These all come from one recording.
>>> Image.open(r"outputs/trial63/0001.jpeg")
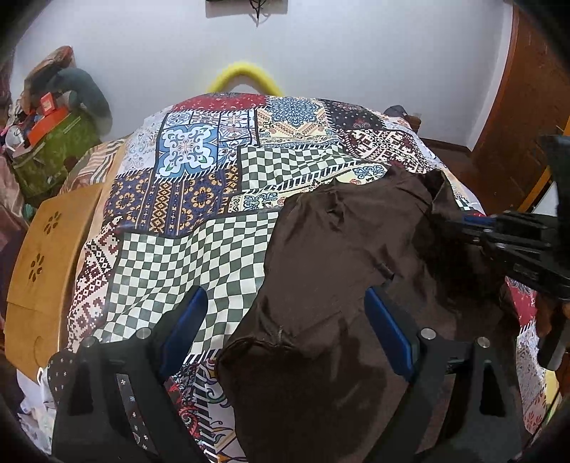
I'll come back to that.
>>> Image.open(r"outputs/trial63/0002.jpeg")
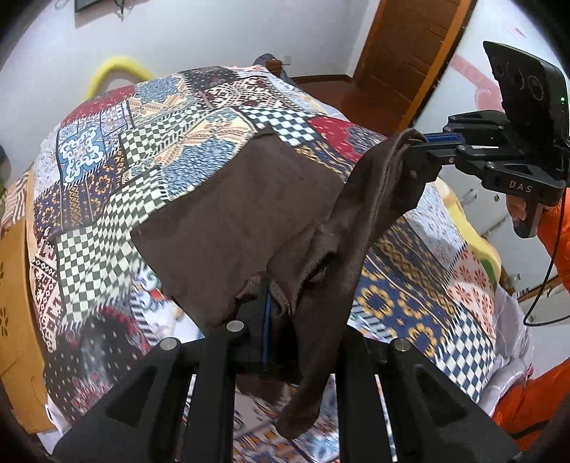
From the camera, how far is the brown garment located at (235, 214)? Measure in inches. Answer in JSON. {"answer_in": 9.0}
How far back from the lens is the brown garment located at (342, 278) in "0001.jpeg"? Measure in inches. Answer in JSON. {"answer_in": 7.3}
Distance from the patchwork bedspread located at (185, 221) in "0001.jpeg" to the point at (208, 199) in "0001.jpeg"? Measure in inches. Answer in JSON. {"answer_in": 2.1}
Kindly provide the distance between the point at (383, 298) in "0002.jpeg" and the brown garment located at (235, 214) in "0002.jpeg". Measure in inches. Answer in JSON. {"answer_in": 7.3}
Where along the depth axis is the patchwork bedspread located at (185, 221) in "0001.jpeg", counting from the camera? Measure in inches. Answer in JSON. {"answer_in": 13.1}
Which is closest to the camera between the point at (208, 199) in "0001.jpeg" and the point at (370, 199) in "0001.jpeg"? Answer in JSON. {"answer": "point at (370, 199) in \"0001.jpeg\""}
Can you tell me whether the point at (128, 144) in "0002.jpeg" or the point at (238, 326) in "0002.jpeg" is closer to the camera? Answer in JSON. {"answer": "point at (238, 326) in \"0002.jpeg\""}
